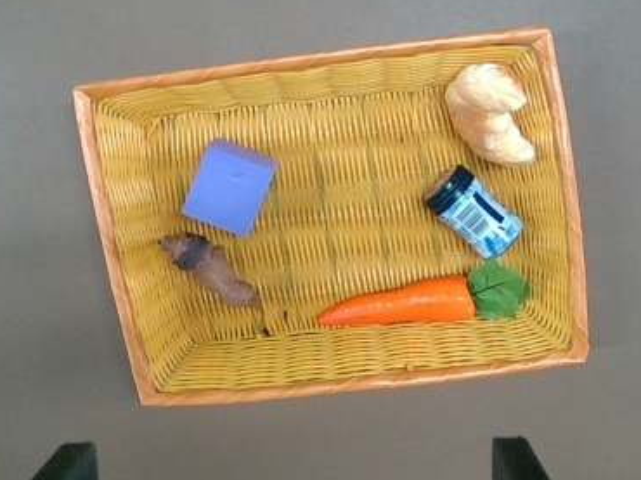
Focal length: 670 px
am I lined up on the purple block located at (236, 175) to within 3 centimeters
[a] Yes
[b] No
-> [b] No
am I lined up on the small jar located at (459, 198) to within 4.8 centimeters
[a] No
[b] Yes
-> [a] No
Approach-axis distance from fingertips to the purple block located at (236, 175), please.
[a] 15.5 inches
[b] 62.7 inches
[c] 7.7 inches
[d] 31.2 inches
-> [a] 15.5 inches
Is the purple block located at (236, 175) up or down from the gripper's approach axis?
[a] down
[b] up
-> [b] up
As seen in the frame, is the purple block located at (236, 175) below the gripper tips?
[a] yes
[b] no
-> [b] no
